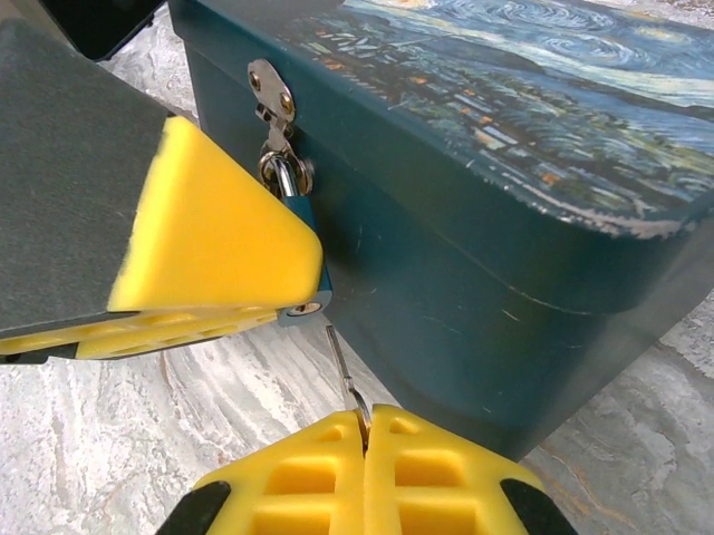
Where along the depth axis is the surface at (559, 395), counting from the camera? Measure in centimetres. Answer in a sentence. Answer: The photo places the surface at (559, 395) at a depth of 8.7 cm.
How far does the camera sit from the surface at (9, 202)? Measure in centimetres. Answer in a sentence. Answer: The distance between the lens and the surface at (9, 202) is 6.6 cm.
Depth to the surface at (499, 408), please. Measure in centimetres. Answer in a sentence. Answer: In camera coordinates, the surface at (499, 408) has a depth of 9.3 cm.
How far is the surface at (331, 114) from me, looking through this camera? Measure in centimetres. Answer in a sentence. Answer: The range from the camera to the surface at (331, 114) is 9.2 cm.
